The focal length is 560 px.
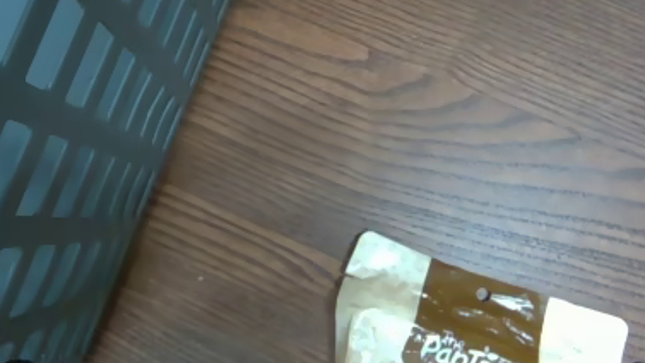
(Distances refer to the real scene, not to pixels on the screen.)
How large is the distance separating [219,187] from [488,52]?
0.591 ft

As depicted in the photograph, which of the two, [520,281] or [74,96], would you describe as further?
[520,281]

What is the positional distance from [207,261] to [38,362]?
120mm

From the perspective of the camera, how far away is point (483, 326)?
306 millimetres

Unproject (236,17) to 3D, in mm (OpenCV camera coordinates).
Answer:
(-52, -100, 343)

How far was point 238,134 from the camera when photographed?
33.5cm

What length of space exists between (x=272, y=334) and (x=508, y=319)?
0.135 m

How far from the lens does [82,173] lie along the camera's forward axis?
20.0cm

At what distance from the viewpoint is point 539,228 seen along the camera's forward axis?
0.324 meters

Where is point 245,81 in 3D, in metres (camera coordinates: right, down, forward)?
(-0.047, -0.060, 0.338)

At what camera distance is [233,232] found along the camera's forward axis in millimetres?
329

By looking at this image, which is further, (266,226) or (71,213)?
(266,226)

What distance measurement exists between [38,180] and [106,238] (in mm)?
92

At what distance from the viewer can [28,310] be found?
0.196 m

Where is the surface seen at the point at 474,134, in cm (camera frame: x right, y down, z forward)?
(9.0, -2.8, 33.1)

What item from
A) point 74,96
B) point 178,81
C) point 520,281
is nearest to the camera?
point 74,96

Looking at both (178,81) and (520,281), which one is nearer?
(178,81)

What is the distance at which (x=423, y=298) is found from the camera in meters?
0.310

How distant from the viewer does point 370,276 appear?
0.314m

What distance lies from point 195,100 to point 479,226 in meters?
0.185

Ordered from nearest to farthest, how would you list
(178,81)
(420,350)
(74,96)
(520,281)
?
(74,96), (178,81), (420,350), (520,281)

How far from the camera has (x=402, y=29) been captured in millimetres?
340

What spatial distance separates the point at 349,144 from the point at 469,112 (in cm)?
7.4
